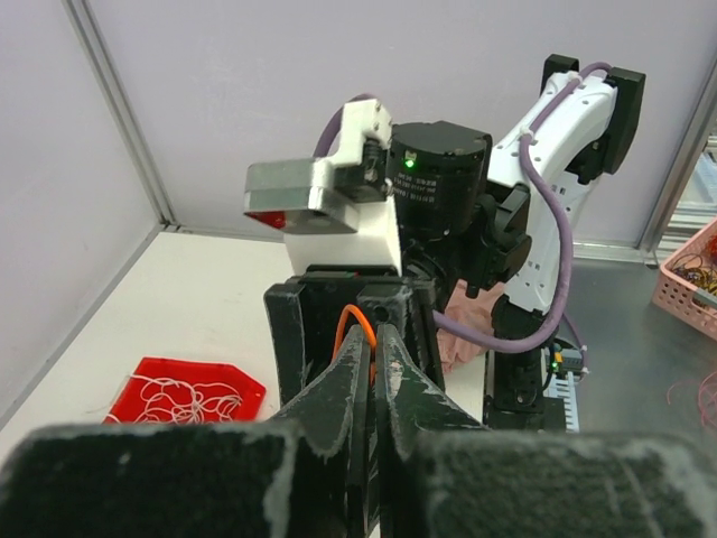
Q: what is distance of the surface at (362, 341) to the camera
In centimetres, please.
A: Around 12.4 centimetres
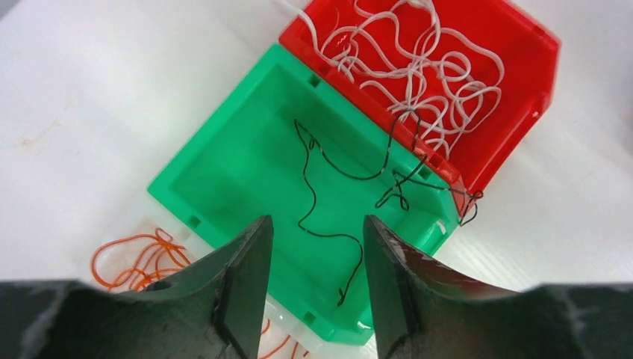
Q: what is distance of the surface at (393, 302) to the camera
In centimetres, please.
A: Around 9.1 centimetres
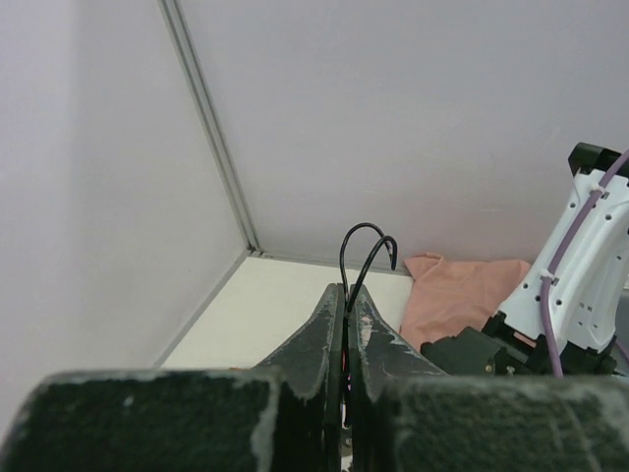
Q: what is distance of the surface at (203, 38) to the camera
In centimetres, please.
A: Around 87.4 centimetres
